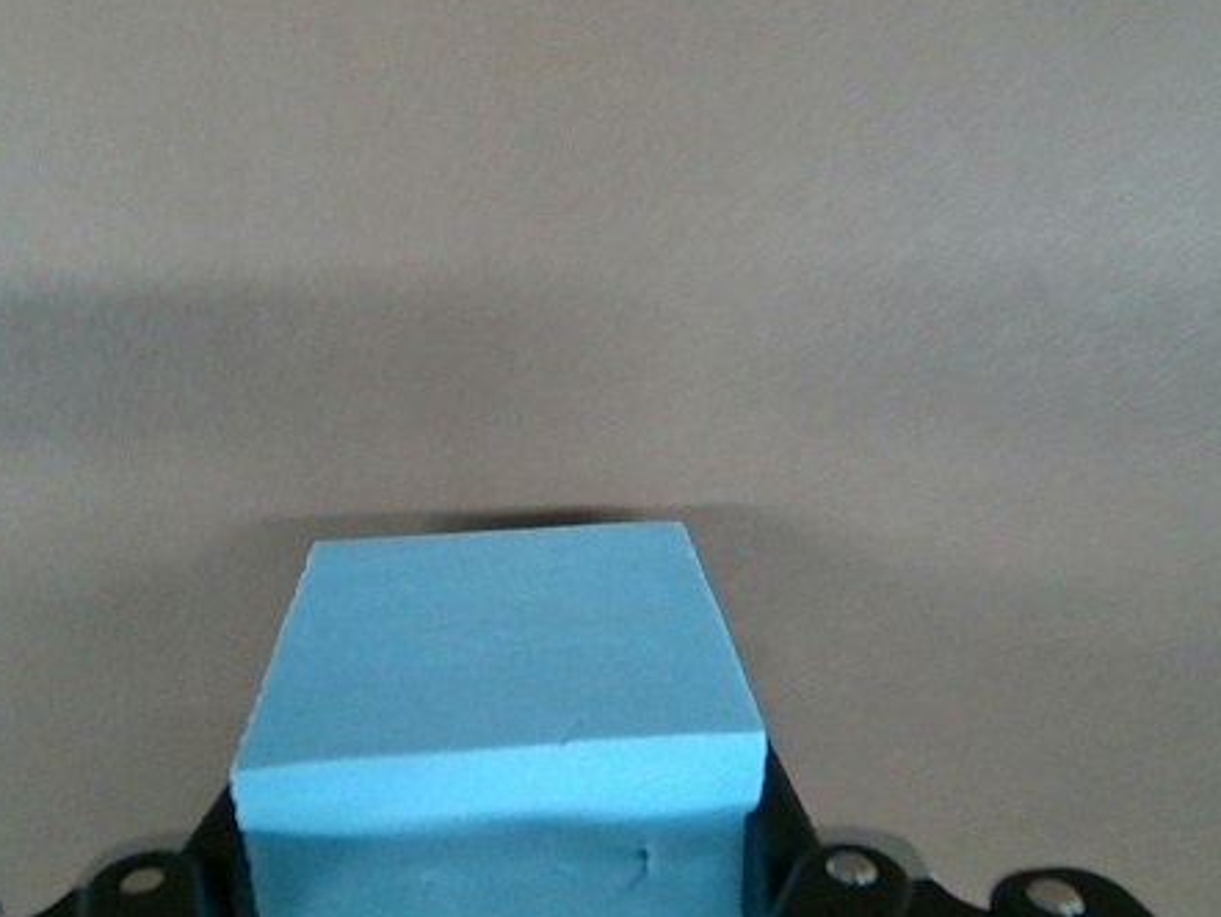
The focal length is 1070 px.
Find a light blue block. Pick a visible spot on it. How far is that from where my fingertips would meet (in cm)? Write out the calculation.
Where the fingertips would meet: pixel (516, 763), depth: about 16.4 cm
Light blue block: pixel (498, 777), depth: about 12.2 cm
Forward = object depth - fingertip depth = 12.2 - 16.4 = -4.2 cm
Right of the fingertips: about 0.1 cm
Down from the fingertips: about -1.4 cm
Distance = sqrt(forward^2 + right^2 + down^2) = sqrt((-4.2)^2 + 0.1^2 + (-1.4)^2) = 4.4 cm
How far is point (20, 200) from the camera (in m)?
0.202
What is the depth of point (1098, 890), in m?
0.106
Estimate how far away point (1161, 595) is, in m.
0.200
